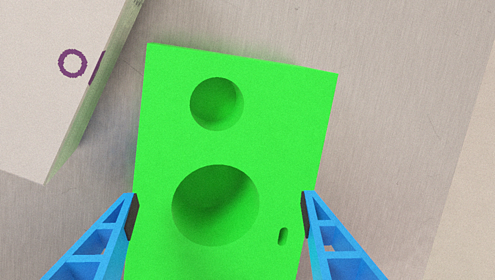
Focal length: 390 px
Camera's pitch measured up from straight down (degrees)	18 deg
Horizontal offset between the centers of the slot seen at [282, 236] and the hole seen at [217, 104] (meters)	0.07 m
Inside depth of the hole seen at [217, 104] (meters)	0.02 m
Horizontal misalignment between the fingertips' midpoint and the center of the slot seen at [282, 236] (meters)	0.05 m
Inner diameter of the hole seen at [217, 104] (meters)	0.02 m
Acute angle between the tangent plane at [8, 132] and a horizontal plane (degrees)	0 deg
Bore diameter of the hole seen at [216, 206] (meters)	0.04 m
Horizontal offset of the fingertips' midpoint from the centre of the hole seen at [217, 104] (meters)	0.03 m
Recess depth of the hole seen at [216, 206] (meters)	0.04 m
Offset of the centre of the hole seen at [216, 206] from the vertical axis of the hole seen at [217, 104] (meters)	0.05 m
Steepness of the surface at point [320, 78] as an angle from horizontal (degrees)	0 deg
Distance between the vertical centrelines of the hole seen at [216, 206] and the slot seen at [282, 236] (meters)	0.04 m
